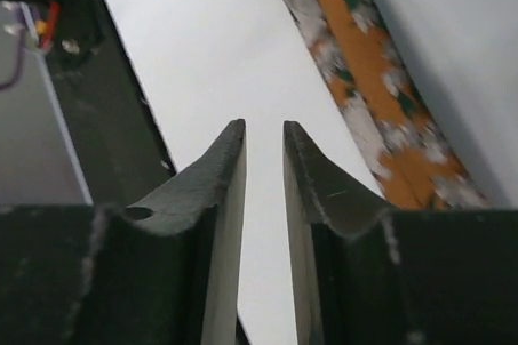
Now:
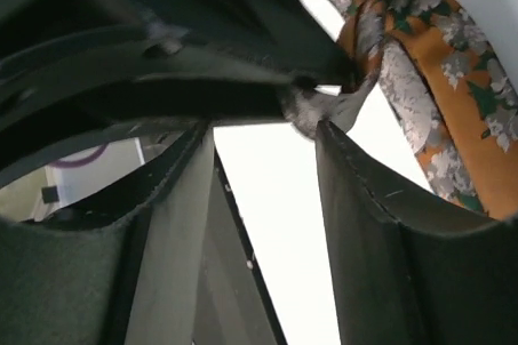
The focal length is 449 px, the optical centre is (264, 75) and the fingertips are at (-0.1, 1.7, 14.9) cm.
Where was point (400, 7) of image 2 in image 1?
out of view
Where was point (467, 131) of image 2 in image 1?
[341, 24]
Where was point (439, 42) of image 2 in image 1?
out of view
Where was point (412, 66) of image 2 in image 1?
out of view
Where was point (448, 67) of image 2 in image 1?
out of view
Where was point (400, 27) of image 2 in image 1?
out of view
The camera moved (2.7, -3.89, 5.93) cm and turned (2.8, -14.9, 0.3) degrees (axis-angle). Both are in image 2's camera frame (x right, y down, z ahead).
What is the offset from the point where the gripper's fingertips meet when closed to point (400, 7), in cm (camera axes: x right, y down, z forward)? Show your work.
Match in image 1: out of view, so can't triangulate
Depth ≈ 19.1 cm
Right of the camera = (x - centre x) * depth / focal length = (400 - 264) * 19.1 / 449 = 5.8 cm
Down from the camera = (y - centre y) * depth / focal length = (7 - 75) * 19.1 / 449 = -2.9 cm
From the fingertips = (right, down, depth) - fingertips = (5.8, -2.9, 19.1) - (-0.1, 1.7, 14.9) = (5.9, -4.6, 4.2) cm
Between the fingers? no
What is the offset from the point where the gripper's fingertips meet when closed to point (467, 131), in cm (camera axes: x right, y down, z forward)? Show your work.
Match in image 1: (341, 24)
Lens distortion: small
Without the rotation = (341, 24) rotated by (-2.8, 14.9, -0.3) degrees = (469, 42)
Parallax in y = 42 - 131 = -89 px
Pixels from centre = 42 - 75 = -33 px
Depth = (focal length * move down - pixels from centre * move ahead) / parallax = (449 * (-3.89) - (-33) * 5.93) / (-89) = (-1746.61 - (-195.69)) / (-89) = -1550.92 / (-89) = 17.4 cm
Right of the camera = (x - centre x) * depth / focal length = (467 - 264) * 17.4 / 449 = 7.9 cm
Down from the camera = (y - centre y) * depth / focal length = (131 - 75) * 17.4 / 449 = 2.2 cm
From the fingertips = (right, down, depth) - fingertips = (7.9, 2.2, 17.4) - (-0.1, 1.7, 14.9) = (8.0, 0.5, 2.5) cm
Between the fingers? no
